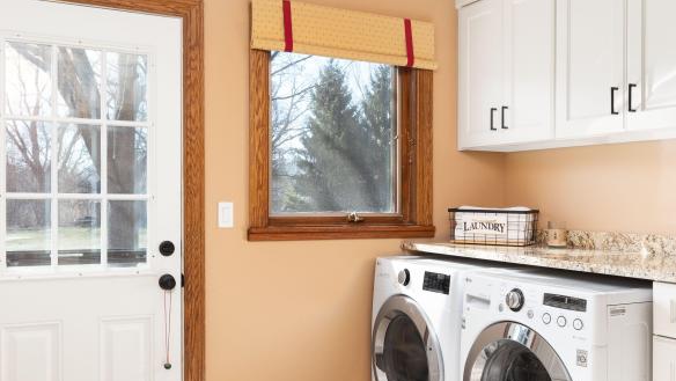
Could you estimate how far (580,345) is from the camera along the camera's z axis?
86.9 inches

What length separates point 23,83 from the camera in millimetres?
2862

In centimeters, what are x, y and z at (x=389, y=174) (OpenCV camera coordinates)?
(26, -7, 371)

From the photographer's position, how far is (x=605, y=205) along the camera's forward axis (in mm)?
3285

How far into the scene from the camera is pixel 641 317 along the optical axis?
2.25 m

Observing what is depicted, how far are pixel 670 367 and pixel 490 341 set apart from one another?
649 millimetres

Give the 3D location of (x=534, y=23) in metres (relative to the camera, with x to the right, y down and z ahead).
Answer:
(0.87, -0.72, 3.30)

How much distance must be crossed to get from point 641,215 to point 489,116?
867 mm

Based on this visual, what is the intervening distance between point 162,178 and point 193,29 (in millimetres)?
642

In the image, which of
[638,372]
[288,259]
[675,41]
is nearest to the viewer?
[638,372]

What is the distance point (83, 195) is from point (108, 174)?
13cm

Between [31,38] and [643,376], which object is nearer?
[643,376]

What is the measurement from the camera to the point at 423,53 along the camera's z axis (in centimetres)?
367

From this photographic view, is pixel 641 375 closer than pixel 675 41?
Yes

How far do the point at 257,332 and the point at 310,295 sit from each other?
307 millimetres

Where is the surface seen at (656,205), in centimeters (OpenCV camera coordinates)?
(134, 7, 304)

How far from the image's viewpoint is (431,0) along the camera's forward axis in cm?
376

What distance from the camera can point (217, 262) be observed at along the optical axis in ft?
10.3

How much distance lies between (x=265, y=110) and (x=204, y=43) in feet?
1.24

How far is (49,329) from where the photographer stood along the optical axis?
9.25ft

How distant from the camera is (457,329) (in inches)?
112

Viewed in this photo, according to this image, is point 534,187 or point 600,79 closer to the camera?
point 600,79

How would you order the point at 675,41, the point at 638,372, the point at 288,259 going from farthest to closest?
the point at 288,259, the point at 675,41, the point at 638,372
